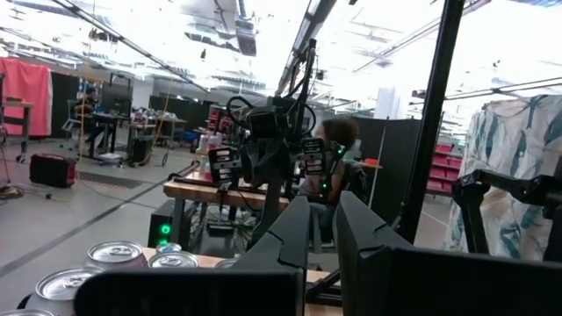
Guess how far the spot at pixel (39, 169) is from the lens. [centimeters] The spot at pixel (39, 169) is at a depth of 365.1 centimeters.
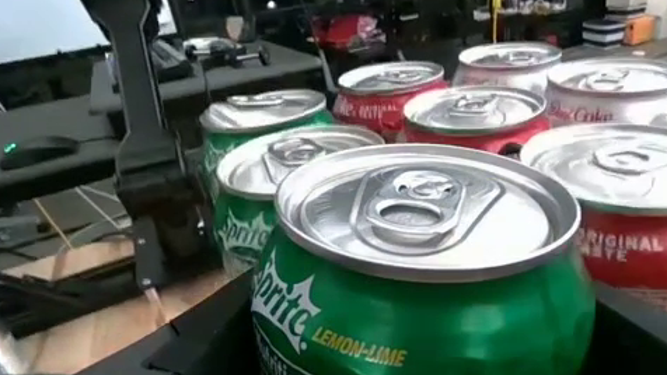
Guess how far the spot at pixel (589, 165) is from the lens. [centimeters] The spot at pixel (589, 165) is at a depth of 10.9 centimeters.
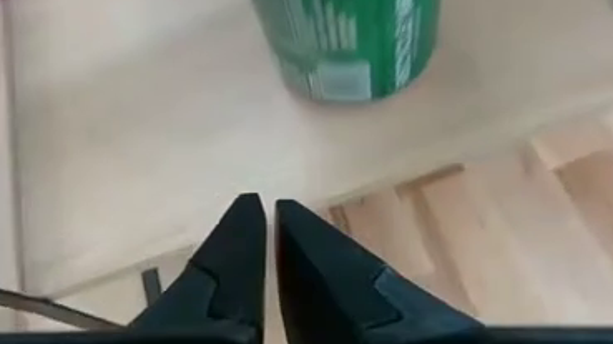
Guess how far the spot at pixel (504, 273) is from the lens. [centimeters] The spot at pixel (504, 273) is at a depth of 32.8 centimeters.
